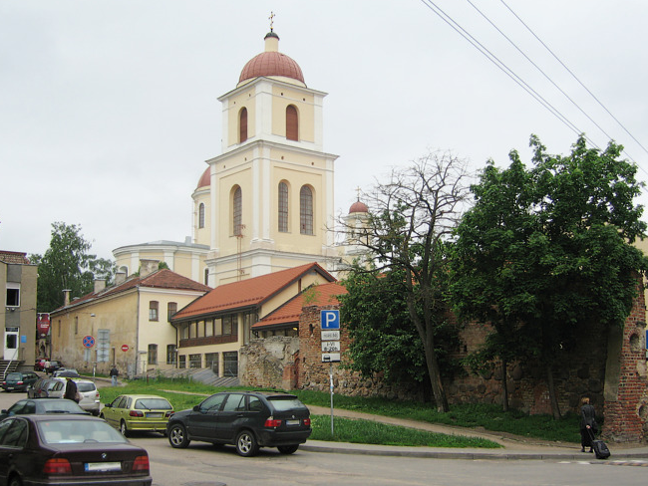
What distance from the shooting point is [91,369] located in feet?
194

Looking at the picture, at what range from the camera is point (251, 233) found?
69.9m

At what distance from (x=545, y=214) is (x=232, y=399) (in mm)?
10440

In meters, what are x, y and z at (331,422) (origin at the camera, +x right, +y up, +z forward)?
(0.21, -5.13, 21.46)

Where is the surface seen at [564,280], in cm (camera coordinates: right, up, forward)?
(694, -108, 2173)

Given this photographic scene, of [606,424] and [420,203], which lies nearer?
[606,424]

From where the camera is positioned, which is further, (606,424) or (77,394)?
(77,394)

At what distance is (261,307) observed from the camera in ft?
143

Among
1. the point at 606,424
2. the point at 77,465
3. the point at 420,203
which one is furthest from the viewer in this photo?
the point at 420,203

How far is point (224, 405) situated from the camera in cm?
1840

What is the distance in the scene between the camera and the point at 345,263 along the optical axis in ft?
98.9

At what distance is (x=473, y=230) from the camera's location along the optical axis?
74.1 ft

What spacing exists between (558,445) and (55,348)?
2288 inches

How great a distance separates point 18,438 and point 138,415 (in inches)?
447

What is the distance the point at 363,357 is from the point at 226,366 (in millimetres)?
18804

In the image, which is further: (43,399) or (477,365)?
(477,365)

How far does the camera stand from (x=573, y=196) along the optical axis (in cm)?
2160

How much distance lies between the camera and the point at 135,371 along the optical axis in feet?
172

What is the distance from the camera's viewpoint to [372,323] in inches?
1142

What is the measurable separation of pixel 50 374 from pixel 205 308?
14548 mm

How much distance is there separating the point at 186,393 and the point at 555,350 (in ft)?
60.9

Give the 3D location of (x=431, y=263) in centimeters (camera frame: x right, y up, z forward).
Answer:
(406, -77, 2856)

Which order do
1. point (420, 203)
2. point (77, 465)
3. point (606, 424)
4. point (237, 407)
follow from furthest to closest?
1. point (420, 203)
2. point (606, 424)
3. point (237, 407)
4. point (77, 465)
